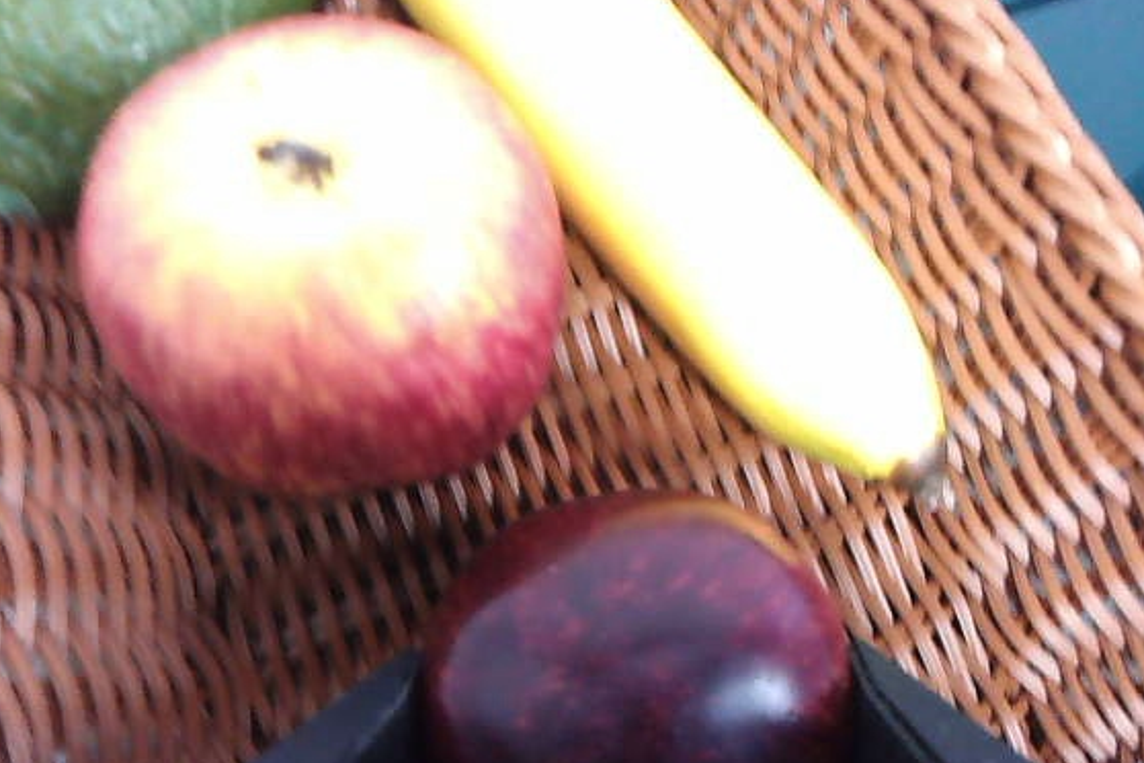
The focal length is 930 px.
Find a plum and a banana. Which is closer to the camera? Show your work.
Plum: pixel (642, 708), depth ≈ 10.0 cm
Banana: pixel (687, 222), depth ≈ 15.7 cm
Depths: 10.0 < 15.7
Closer to the camera: plum
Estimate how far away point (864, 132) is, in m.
0.178
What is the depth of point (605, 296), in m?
0.192
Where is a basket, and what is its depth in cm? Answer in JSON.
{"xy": [1116, 509], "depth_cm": 15.3}
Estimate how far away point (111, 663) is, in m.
0.142
